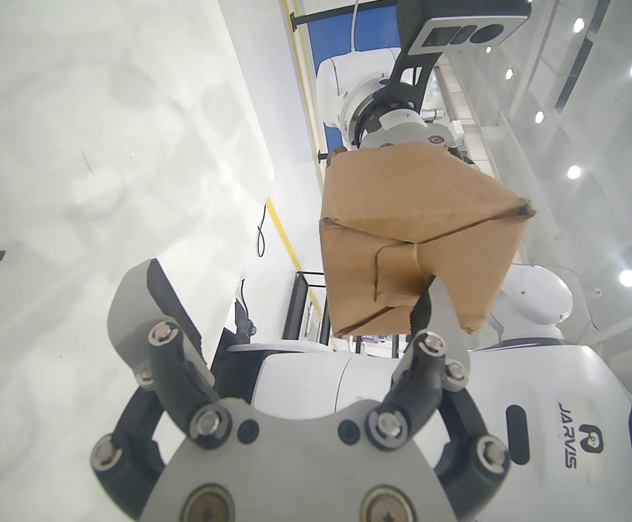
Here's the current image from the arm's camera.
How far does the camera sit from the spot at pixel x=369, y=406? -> It's about 0.06 m away.
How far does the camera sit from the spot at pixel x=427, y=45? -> It's about 0.13 m away.
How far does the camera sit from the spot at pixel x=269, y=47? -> It's about 1.83 m away.
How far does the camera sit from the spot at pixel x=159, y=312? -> It's about 0.08 m away.
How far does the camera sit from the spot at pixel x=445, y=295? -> It's about 0.10 m away.
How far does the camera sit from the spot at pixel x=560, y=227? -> It's about 3.33 m away.
